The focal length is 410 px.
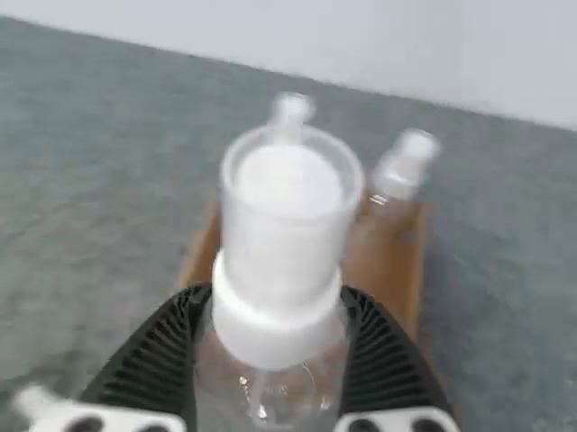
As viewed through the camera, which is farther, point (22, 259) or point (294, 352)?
point (22, 259)

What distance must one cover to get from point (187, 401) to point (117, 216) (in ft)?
1.007

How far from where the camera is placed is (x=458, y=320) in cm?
33.9

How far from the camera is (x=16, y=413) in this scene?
0.894ft

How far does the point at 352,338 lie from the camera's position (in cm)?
10.3

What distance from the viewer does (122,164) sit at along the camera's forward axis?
38.3 centimetres

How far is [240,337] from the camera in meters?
0.099

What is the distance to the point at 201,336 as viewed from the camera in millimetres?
106

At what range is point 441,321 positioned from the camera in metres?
0.337

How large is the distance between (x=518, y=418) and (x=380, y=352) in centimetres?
28.1

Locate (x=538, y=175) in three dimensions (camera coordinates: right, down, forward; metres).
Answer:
(0.252, -0.044, 0.425)

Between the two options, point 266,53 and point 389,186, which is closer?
point 389,186

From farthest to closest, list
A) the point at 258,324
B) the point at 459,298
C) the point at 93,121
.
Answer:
the point at 93,121, the point at 459,298, the point at 258,324

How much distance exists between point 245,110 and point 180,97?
0.069 meters

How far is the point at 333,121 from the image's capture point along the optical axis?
1.439 ft

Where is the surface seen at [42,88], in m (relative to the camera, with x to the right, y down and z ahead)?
(-0.260, -0.132, 0.417)

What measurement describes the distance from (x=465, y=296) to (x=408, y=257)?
0.074 meters

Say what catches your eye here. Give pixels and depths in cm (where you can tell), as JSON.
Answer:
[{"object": "clear bottle", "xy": [280, 234]}, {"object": "cardboard box", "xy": [397, 261], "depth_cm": 34.2}]
